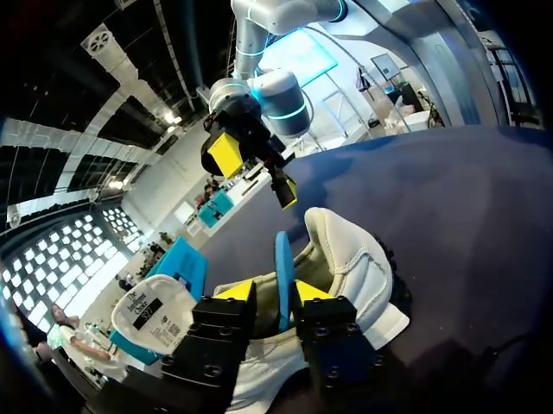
What depth would a depth sensor at the camera report for pixel (141,95)? Measure in cm. 365.1 centimeters or so.
Estimate the camera's range to pixel (181,286). Measure in cm. 12.9 centimeters, roughly.
In this photo, does pixel (223,273) lie less than 36 centimeters from the point the shot was taken from? (Y/N) N.
Estimate the distance from the camera to pixel (343,281). Measure in cm. 9.1 centimeters.
I want the one farther from the camera, pixel (204,70) or pixel (361,197). Pixel (204,70) lies farther out.
What is the depth value of pixel (219,271)? Measure in cm. Roughly 49.0 centimeters.
